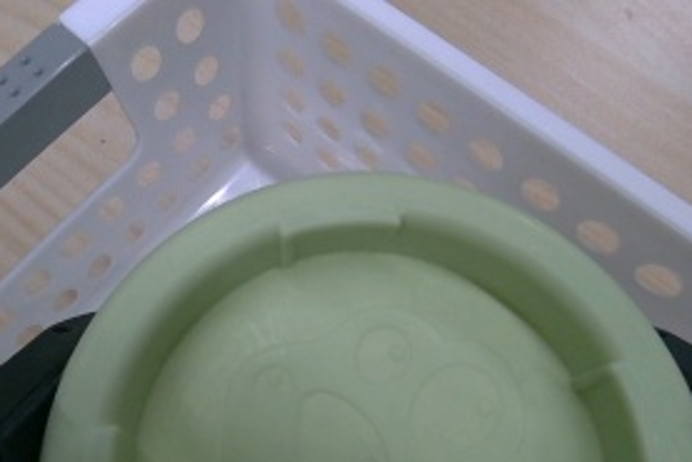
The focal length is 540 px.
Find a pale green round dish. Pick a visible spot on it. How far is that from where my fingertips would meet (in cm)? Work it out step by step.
Where the fingertips would meet: pixel (338, 341), depth ≈ 11.2 cm
Pale green round dish: pixel (375, 415), depth ≈ 7.1 cm
Ahead = object depth - fingertip depth = 7.1 - 11.2 = -4.1 cm
Right of the fingertips ≈ 0.2 cm
Down from the fingertips ≈ 0.7 cm
Total distance = sqrt(ahead^2 + right^2 + down^2) = sqrt((-4.1)^2 + 0.2^2 + 0.7^2) = 4.2 cm
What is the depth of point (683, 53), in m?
0.192
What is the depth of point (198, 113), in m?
0.150
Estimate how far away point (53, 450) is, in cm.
6.5
